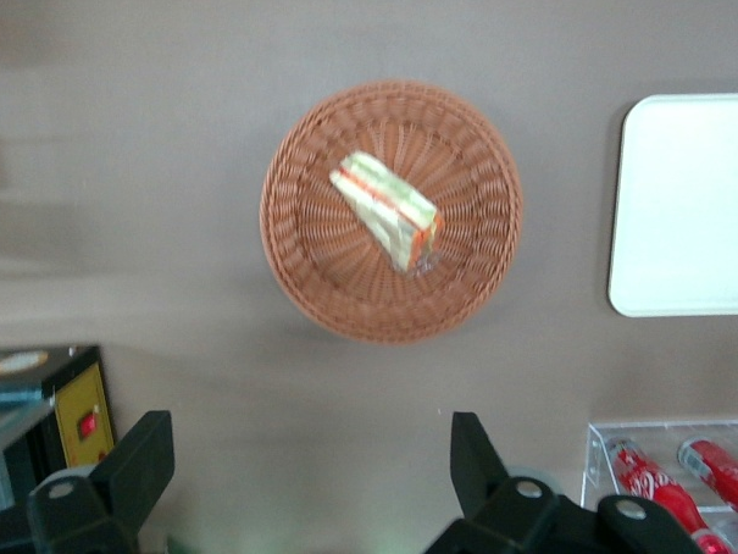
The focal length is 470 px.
Query: camera frame (x right, y down, z forward): where is the sandwich relative to the fingertip point, in mm?
Result: (46, -113, 317)
